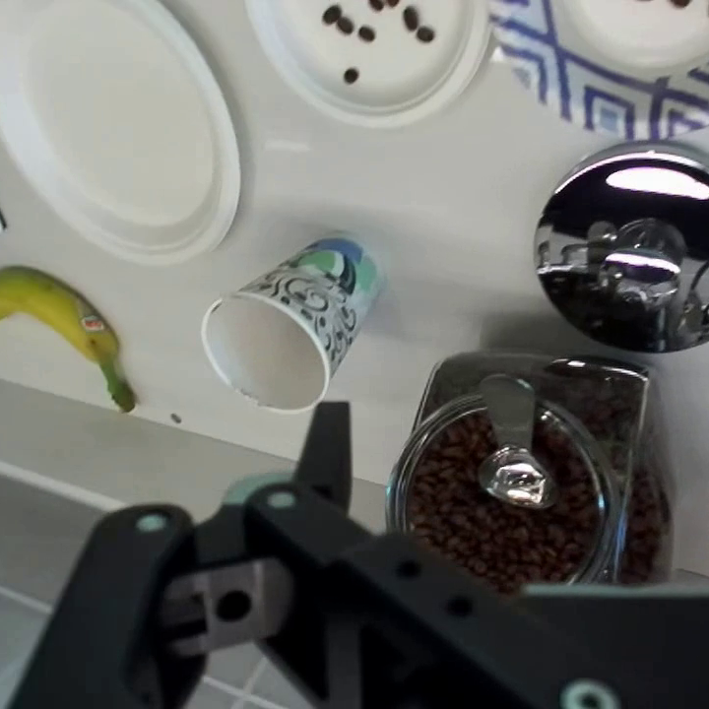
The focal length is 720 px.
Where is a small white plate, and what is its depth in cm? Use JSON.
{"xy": [105, 99], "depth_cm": 51.5}
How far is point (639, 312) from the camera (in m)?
0.430
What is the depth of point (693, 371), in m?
0.454
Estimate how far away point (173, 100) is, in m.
0.491
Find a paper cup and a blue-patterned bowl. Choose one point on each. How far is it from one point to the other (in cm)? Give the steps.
Paper cup: at (276, 351), depth ≈ 46.1 cm
Blue-patterned bowl: at (634, 99), depth ≈ 35.9 cm
Gap in the image plane ≈ 23.2 cm
Depth gap = 46.1 - 35.9 = 10.2 cm
Distance = √(gap in the image plane² + depth gap²) = √(23.2² + 10.2²) = 25.3 cm
